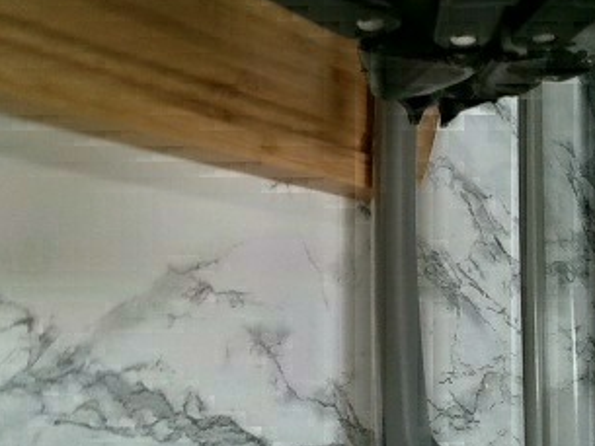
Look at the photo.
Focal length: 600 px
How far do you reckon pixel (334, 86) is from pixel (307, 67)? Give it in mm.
Looks like 14 mm.
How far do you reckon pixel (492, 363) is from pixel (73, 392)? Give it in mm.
Looks like 197 mm.
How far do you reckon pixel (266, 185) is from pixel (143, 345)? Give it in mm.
Looks like 76 mm.
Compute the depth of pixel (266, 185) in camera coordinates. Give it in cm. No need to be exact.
Depth: 24 cm.
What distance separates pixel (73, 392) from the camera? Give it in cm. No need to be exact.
About 19 cm.
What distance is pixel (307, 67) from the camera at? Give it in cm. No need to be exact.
I'd estimate 23 cm.
